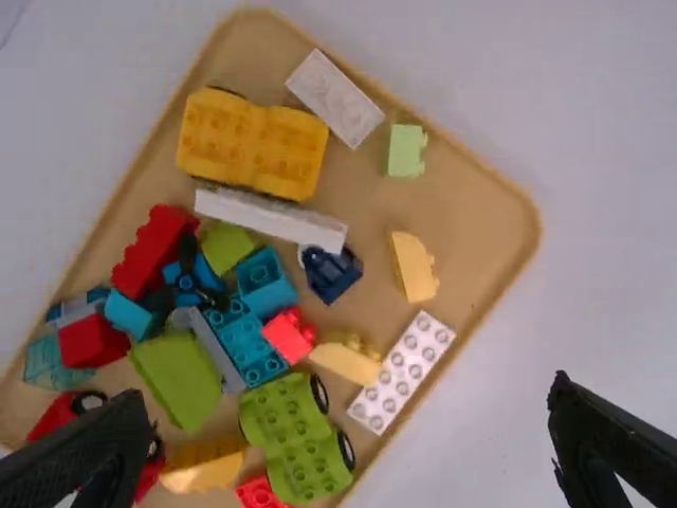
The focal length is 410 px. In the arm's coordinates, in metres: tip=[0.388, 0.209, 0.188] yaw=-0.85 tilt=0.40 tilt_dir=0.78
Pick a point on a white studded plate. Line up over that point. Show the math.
White studded plate: pixel (402, 370)
Where the gripper would land: (356, 287)
Offset right in the image ≈ 0.034 m
Offset up in the image ≈ -0.062 m
Image right, in the arm's axes = (cos(yaw), sin(yaw)) = (cos(-0.85), sin(-0.85)) = (0.660, -0.751)
Image up, in the arm's axes = (-sin(yaw), cos(yaw)) = (0.751, 0.660)
Move = offset right × image right + offset up × image up = 0.034 × (0.660, -0.751) + (-0.062) × (0.751, 0.660) = (-0.024, -0.066) m
Goal = tip + move = (0.388, 0.209) + (-0.024, -0.066) = (0.364, 0.143) m
Distance to move = √((-0.024)² + (-0.066)²) = 0.070 m
Lined up before moving (within 0.02 m)? 0.070 ≥ 0.02, so no
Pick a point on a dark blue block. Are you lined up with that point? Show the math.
Dark blue block: pixel (330, 272)
Where the gripper would land: (356, 287)
Offset right in the image ≈ -0.017 m
Offset up in the image ≈ 0.015 m
Image right, in the arm's axes = (cos(yaw), sin(yaw)) = (cos(-0.85), sin(-0.85)) = (0.660, -0.751)
Image up, in the arm's axes = (-sin(yaw), cos(yaw)) = (0.751, 0.660)
Move = offset right × image right + offset up × image up = -0.017 × (0.660, -0.751) + 0.015 × (0.751, 0.660) = (0.000, 0.023) m
Goal = tip + move = (0.388, 0.209) + (0.000, 0.023) = (0.388, 0.232) m
Distance to move = √(0.000² + 0.023²) = 0.023 m
Lined up (within 0.02 m)? 0.023 ≥ 0.02, so no
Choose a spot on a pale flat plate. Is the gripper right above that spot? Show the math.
Pale flat plate: pixel (335, 97)
Where the gripper would land: (356, 287)
Offset right in the image ≈ -0.012 m
Offset up in the image ≈ 0.132 m
Image right, in the arm's axes = (cos(yaw), sin(yaw)) = (cos(-0.85), sin(-0.85)) = (0.660, -0.751)
Image up, in the arm's axes = (-sin(yaw), cos(yaw)) = (0.751, 0.660)
Move = offset right × image right + offset up × image up = -0.012 × (0.660, -0.751) + 0.132 × (0.751, 0.660) = (0.091, 0.096) m
Goal = tip + move = (0.388, 0.209) + (0.091, 0.096) = (0.479, 0.305) m
Distance to move = √(0.091² + 0.096²) = 0.132 m
Lined up (within 0.02 m)? 0.132 ≥ 0.02, so no
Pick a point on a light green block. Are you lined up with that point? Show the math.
Light green block: pixel (406, 150)
Where the gripper would land: (356, 287)
Offset right in the image ≈ 0.034 m
Offset up in the image ≈ 0.094 m
Image right, in the arm's axes = (cos(yaw), sin(yaw)) = (cos(-0.85), sin(-0.85)) = (0.660, -0.751)
Image up, in the arm's axes = (-sin(yaw), cos(yaw)) = (0.751, 0.660)
Move = offset right × image right + offset up × image up = 0.034 × (0.660, -0.751) + 0.094 × (0.751, 0.660) = (0.093, 0.037) m
Goal = tip + move = (0.388, 0.209) + (0.093, 0.037) = (0.481, 0.246) m
Distance to move = √(0.093² + 0.037²) = 0.100 m
Lined up (within 0.02 m)? 0.100 ≥ 0.02, so no
